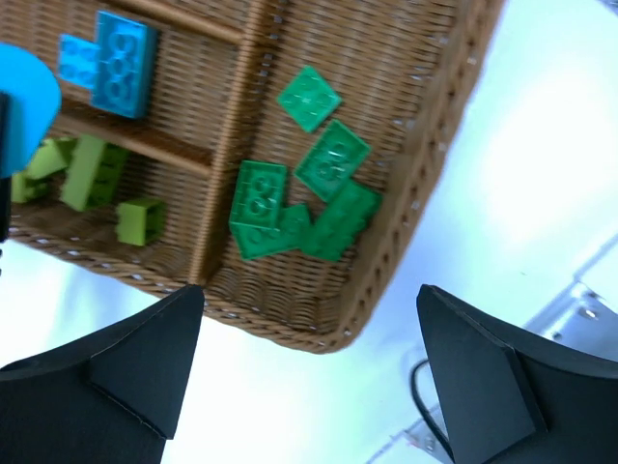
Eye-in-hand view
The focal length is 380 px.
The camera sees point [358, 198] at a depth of 262mm.
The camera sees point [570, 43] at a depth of 240mm.
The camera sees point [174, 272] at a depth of 293mm.
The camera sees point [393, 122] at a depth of 266mm.
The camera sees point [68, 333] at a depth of 396mm.
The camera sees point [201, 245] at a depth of 263mm.
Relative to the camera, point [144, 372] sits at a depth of 97mm.
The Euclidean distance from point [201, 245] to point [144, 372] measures 172mm.
